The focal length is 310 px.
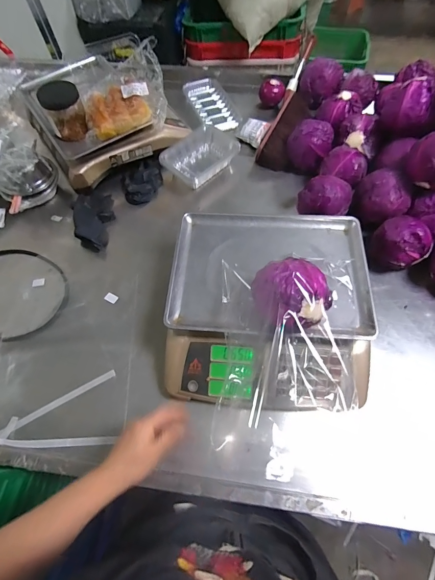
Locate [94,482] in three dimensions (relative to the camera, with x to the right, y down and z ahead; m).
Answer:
(-0.142, 0.222, 0.357)

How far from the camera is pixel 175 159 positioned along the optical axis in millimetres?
788

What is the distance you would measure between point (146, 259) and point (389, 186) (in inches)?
20.77

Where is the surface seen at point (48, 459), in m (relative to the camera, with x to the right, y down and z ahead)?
(-0.261, 0.263, 0.479)

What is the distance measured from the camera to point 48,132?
73.0 centimetres

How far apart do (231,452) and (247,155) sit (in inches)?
28.27

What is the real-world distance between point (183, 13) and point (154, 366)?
5.876 ft

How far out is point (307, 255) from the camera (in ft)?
1.851

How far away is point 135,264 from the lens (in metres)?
0.677

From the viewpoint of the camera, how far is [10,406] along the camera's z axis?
0.546 meters

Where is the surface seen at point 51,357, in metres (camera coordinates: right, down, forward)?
(-0.314, 0.128, 0.586)

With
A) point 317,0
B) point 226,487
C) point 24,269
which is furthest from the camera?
point 317,0

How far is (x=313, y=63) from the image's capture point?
0.842 meters

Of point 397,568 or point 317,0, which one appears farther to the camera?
point 317,0

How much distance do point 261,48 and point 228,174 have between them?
1113mm

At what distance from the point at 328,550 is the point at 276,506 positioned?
84.3cm

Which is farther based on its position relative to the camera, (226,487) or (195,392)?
(195,392)

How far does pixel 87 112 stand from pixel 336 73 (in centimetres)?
65.2

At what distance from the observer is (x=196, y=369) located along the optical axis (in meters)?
0.523

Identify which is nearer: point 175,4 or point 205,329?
point 205,329

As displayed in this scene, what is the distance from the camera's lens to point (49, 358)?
1.918 feet

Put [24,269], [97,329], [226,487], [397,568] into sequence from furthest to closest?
[397,568], [24,269], [97,329], [226,487]

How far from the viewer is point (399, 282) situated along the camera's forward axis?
25.60 inches
